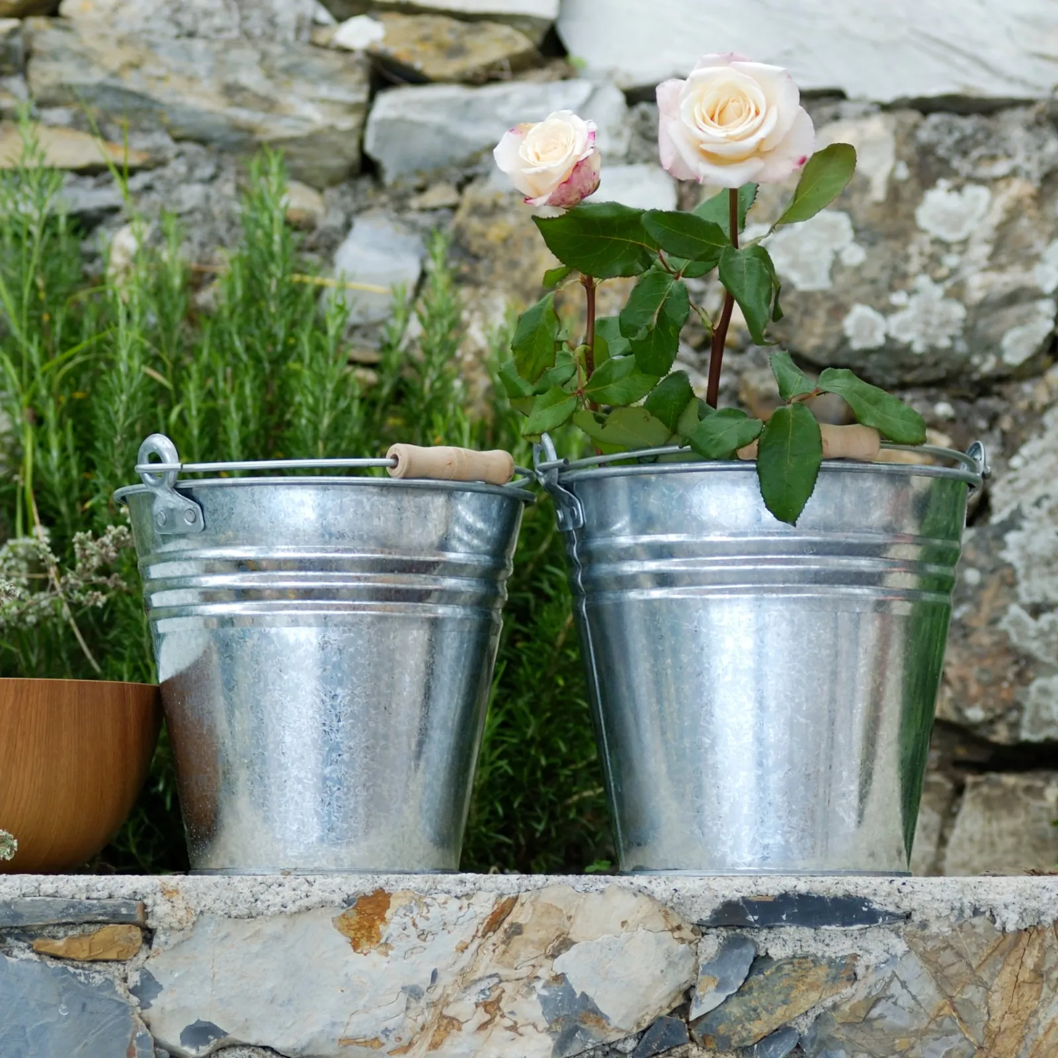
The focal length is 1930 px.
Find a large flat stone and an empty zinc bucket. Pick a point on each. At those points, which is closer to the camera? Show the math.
Large flat stone: at (211, 92), depth ≈ 178.2 cm
Empty zinc bucket: at (323, 654), depth ≈ 119.4 cm
Comparison: 119.4 < 178.2
Closer to the camera: empty zinc bucket
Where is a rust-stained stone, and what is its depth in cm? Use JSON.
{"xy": [452, 49], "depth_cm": 179.8}
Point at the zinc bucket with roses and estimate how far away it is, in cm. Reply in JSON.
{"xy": [736, 512], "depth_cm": 119.1}
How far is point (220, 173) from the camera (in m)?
1.797
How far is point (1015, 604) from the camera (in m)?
1.670
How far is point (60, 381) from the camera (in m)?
1.621
